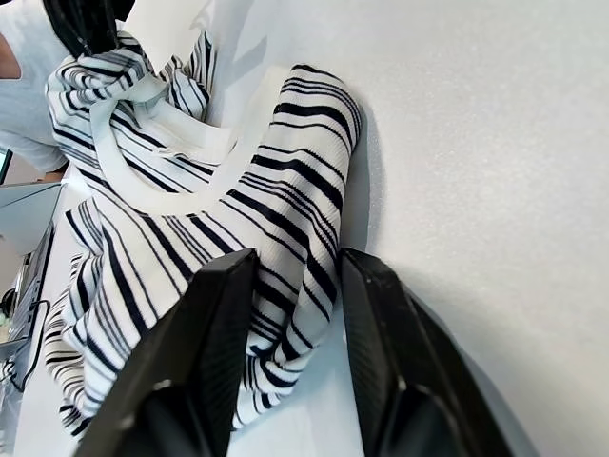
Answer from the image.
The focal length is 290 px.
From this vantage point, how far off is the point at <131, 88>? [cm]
17.6 centimetres
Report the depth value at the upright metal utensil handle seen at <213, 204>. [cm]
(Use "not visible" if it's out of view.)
not visible
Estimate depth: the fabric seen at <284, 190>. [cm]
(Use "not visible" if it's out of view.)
10.5 centimetres
